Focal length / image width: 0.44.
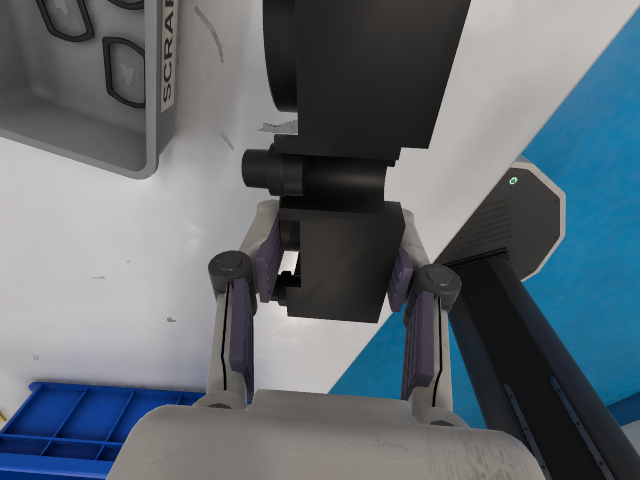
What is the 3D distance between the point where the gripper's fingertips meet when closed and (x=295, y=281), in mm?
26

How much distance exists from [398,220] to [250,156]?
55 millimetres

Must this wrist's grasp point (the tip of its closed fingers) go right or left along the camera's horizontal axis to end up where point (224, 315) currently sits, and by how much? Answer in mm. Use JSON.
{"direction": "left", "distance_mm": 34}

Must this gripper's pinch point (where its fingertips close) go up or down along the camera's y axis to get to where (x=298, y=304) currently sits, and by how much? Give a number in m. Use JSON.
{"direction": "down", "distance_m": 0.030}

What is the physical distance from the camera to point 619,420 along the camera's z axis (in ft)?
6.029

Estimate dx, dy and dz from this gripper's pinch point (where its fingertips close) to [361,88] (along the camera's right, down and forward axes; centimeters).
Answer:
(0.4, -3.8, -6.3)

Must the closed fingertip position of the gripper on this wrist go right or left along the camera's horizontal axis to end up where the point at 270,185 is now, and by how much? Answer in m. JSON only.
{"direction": "left", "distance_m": 0.022}

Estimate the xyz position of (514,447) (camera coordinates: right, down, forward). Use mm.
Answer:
(33, 35, 49)

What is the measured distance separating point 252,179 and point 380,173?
45mm

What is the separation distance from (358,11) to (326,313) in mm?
114

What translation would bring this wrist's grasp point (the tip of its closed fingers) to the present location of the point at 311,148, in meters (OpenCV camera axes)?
(-0.009, -0.027, -0.051)

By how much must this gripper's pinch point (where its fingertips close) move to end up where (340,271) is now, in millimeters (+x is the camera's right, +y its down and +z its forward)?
(2, 13, -17)

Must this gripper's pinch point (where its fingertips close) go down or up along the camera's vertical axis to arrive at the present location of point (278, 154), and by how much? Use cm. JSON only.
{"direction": "up", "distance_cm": 2.7}

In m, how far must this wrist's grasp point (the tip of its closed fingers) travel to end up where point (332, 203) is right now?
0.036

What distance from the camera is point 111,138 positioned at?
0.676ft

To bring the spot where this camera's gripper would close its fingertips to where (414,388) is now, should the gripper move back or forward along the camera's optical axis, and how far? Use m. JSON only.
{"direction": "back", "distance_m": 0.058}

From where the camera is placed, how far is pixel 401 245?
11.5 centimetres

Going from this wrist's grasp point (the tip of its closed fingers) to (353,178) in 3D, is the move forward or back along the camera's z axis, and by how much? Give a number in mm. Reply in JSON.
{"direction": "back", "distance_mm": 30}

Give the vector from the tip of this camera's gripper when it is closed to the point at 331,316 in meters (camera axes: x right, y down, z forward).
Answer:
(-0.001, 0.037, 0.004)

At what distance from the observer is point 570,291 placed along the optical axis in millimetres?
1325
